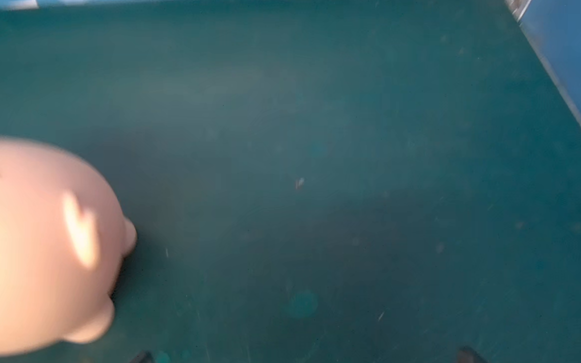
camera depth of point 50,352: 20 centimetres
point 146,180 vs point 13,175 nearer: point 13,175
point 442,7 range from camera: 37 centimetres
